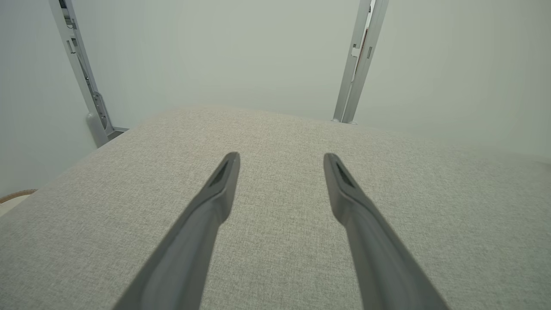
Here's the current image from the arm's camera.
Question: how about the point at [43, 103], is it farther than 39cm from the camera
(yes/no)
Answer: yes

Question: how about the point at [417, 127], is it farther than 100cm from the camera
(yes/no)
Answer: no

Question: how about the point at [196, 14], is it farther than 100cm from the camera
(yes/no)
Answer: no

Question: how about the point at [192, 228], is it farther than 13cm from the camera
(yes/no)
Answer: no

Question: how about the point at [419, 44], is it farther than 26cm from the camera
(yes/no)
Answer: yes

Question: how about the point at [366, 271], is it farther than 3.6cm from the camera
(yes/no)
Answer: yes

